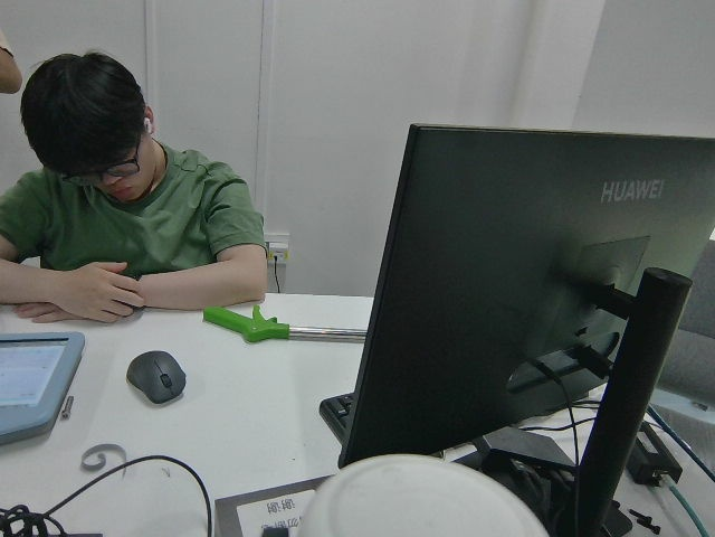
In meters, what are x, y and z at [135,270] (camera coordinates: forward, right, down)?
(1.031, -0.445, 0.007)

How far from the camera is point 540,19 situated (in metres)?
1.774

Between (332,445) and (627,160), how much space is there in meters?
0.489

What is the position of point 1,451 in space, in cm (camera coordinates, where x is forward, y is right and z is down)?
(61.1, -42.5, 22.0)

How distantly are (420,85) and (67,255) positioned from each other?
62.29 inches

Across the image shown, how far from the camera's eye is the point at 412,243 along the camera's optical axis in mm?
371

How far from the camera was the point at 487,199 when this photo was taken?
38.7 centimetres

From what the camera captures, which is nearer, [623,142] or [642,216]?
[623,142]

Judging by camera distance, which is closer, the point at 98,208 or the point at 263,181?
the point at 98,208

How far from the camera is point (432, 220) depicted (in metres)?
0.369

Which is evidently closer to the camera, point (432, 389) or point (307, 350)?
point (432, 389)

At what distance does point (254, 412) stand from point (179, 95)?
1.642m

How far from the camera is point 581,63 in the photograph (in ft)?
5.133

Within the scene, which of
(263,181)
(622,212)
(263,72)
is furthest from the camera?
(263,181)

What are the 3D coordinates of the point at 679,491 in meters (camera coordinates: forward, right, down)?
(0.683, 0.426, 0.299)

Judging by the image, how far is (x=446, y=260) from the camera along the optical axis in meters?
0.395

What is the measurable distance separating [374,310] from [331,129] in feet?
6.130

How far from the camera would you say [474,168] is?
1.201 feet

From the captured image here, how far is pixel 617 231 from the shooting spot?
0.498m

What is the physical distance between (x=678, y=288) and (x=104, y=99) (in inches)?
33.86

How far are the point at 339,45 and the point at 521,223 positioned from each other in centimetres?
182.7

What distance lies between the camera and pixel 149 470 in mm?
616

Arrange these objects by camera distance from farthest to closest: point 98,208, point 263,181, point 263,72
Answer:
point 263,181, point 263,72, point 98,208
